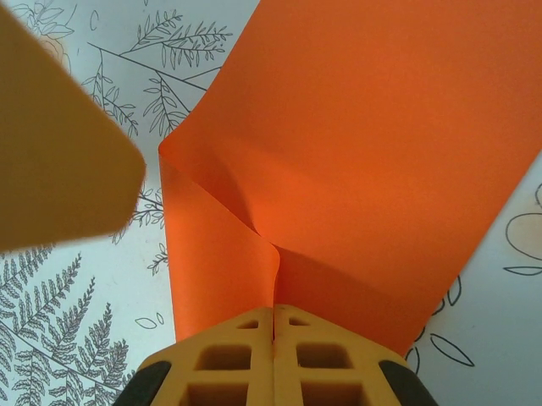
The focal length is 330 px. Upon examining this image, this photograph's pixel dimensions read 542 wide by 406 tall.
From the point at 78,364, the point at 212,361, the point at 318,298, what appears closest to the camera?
the point at 212,361

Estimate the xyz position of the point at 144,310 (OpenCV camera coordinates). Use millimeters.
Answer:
(-44, 38, 115)

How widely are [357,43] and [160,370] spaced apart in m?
0.102

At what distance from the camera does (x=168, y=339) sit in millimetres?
110

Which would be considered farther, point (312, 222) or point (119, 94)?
point (119, 94)

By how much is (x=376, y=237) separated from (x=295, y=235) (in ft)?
0.075

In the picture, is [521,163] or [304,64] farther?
[304,64]

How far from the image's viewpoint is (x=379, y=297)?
0.285ft

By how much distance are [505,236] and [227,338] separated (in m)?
0.070

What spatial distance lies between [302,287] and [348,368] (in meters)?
0.030

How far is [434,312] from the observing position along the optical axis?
0.082 metres

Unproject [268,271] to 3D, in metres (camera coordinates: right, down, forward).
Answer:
(-0.001, 0.021, 0.100)

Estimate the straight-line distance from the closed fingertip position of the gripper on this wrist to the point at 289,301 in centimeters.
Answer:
0.8

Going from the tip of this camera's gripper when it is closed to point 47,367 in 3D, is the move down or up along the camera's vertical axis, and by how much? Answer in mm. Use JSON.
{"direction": "down", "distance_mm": 30}

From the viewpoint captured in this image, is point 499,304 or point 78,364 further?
point 78,364

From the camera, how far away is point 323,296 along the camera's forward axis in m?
0.092

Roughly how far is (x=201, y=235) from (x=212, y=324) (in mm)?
28

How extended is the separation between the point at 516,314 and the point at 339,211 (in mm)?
48

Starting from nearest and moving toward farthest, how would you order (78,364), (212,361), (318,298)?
1. (212,361)
2. (318,298)
3. (78,364)

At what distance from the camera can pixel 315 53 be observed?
0.107m

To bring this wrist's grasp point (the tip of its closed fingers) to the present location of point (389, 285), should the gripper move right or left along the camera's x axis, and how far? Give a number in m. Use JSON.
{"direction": "right", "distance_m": 0.030}

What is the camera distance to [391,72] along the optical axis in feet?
0.316

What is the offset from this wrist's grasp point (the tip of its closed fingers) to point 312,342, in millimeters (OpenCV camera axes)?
(8, -4, -22)

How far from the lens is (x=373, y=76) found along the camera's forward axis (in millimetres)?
98

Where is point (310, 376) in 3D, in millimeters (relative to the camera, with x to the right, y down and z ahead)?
(7, 31, 59)

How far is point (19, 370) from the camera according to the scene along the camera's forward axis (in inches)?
5.26

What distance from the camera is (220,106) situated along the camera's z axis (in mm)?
118
